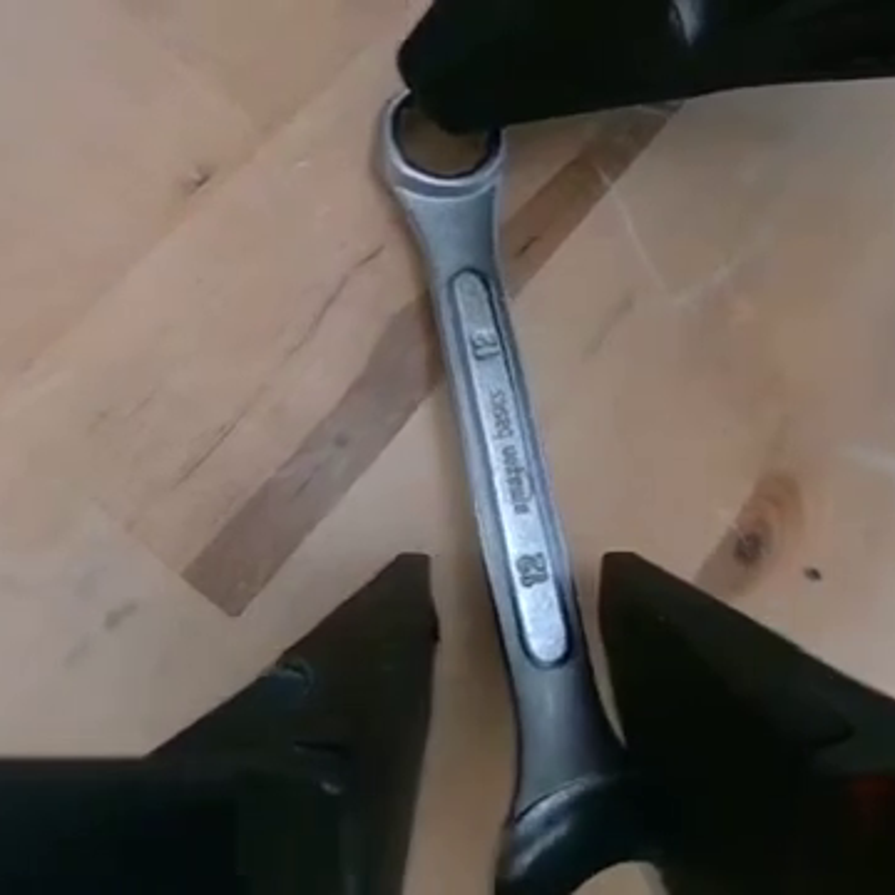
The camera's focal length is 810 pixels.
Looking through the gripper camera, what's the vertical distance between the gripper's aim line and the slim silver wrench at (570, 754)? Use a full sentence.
From the hand camera's perspective, the slim silver wrench at (570, 754) is offset from the gripper centerline by 0.003 metres down.
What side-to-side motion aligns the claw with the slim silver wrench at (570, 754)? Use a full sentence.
The side-to-side move that centers the gripper on the slim silver wrench at (570, 754) is 0.004 metres to the right.
